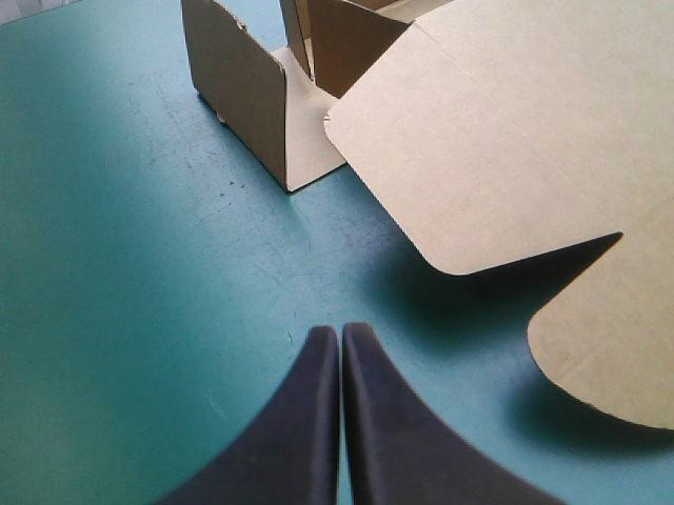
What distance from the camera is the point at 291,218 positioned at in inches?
14.63

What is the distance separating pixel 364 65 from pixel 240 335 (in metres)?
0.221

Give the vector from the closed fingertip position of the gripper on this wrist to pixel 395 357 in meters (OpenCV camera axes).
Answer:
(0.033, 0.042, 0.173)

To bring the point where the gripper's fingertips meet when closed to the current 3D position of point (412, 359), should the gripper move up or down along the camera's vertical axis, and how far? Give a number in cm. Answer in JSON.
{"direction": "down", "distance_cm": 4.3}

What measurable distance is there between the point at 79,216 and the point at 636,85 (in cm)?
38.1

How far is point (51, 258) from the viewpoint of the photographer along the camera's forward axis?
371mm

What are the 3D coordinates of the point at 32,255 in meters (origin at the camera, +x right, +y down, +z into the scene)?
(-0.215, 0.020, 0.376)

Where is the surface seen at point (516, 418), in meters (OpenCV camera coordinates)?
(0.092, 0.097, 0.264)

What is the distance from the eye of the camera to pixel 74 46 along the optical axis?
1.898 feet

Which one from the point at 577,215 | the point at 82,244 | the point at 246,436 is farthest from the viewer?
the point at 82,244

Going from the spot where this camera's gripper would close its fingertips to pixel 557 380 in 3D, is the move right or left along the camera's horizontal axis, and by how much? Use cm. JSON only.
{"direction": "right", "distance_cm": 9.7}

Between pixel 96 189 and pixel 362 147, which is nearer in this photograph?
pixel 362 147

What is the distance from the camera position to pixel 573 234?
25.4 centimetres

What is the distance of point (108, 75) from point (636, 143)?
0.476 metres

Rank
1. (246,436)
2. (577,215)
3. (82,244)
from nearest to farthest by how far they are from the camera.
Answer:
1. (246,436)
2. (577,215)
3. (82,244)

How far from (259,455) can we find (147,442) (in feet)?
0.788

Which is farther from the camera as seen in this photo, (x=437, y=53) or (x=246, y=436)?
(x=437, y=53)

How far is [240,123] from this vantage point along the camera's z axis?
16.58 inches

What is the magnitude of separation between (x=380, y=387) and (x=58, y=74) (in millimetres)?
570

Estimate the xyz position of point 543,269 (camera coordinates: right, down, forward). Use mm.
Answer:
(129, 26, 320)

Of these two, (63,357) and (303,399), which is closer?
(303,399)

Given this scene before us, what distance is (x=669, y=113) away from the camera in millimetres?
279

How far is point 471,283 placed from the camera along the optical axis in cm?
31.9

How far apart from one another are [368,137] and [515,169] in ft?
0.261

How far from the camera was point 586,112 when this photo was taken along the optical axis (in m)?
0.282

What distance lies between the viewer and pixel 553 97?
0.287 m

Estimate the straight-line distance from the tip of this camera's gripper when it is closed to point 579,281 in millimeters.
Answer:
170
